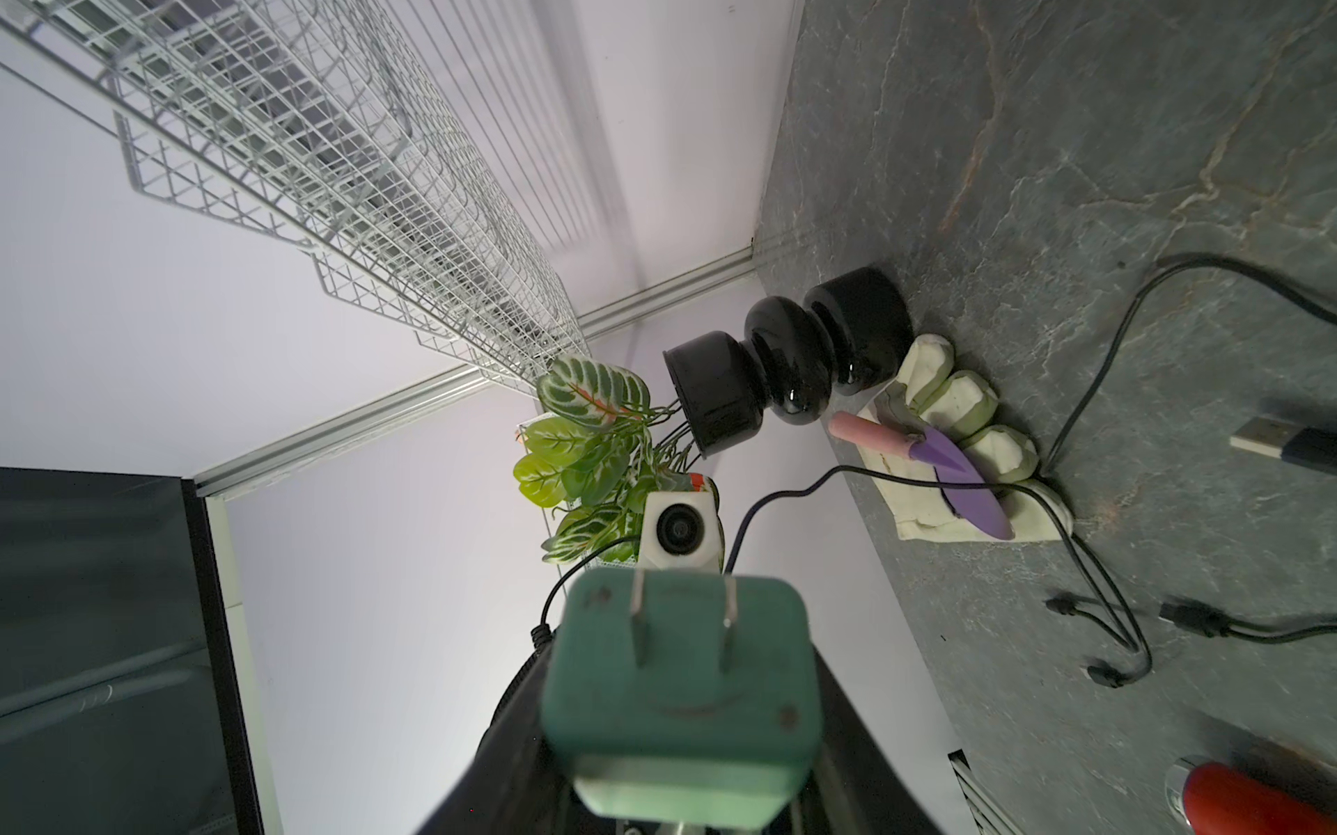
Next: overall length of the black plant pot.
0.182m
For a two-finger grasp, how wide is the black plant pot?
0.098m
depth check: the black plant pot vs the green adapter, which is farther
The black plant pot
